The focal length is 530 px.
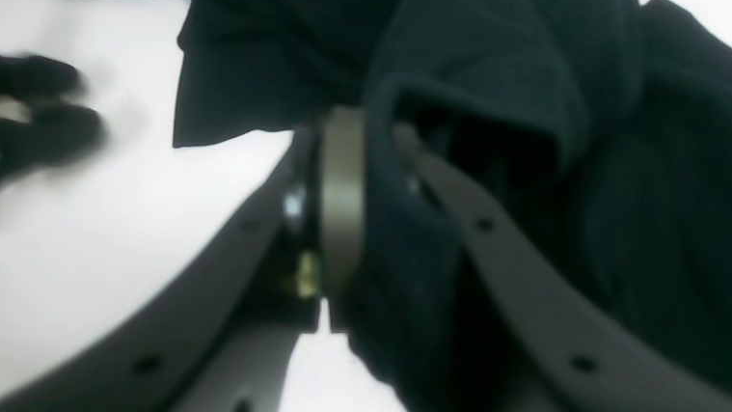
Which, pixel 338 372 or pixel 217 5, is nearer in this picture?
pixel 338 372

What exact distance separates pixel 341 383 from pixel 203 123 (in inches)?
7.61

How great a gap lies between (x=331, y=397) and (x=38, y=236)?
25.3 cm

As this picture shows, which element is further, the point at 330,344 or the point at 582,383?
the point at 330,344

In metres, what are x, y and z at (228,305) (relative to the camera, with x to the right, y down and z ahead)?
(-0.017, 0.012, 0.068)

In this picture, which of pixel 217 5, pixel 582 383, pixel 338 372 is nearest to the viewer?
pixel 582 383

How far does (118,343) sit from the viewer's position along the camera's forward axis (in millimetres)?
62

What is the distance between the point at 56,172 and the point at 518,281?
16.46 inches

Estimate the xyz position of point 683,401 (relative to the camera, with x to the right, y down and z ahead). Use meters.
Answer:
(0.031, 0.019, 0.053)

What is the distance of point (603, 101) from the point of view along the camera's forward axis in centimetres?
23.9

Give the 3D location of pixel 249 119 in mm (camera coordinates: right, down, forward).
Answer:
(-76, -57, 342)

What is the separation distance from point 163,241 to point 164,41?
17.2 centimetres

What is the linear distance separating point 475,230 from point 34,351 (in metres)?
0.364

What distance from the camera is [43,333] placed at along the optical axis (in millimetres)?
353

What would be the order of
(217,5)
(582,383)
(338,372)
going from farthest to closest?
(217,5) → (338,372) → (582,383)

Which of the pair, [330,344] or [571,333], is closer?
[571,333]

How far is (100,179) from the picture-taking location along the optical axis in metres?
0.385

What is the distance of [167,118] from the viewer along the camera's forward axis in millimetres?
386

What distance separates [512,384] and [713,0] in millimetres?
320

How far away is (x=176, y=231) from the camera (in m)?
0.348

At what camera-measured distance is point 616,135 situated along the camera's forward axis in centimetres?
24.0

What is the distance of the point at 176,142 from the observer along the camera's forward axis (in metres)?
0.370

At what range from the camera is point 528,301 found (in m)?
0.069
